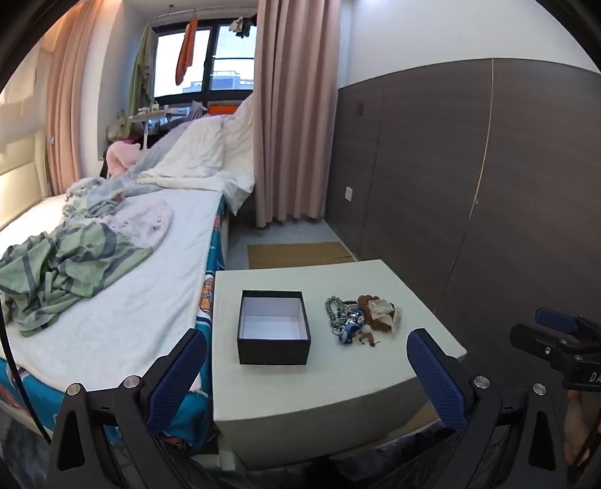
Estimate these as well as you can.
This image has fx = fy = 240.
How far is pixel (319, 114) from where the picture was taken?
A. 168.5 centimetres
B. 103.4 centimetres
A. 168.5 centimetres
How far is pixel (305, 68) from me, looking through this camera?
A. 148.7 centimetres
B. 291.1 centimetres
A. 148.7 centimetres
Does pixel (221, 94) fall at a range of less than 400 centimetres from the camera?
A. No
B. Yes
B. Yes
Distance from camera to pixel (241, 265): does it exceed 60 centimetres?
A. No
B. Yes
B. Yes
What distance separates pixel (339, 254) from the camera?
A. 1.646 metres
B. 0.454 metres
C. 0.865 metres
A. 1.646 metres
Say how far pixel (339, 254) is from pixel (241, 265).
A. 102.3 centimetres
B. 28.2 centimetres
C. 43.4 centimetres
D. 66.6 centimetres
D. 66.6 centimetres
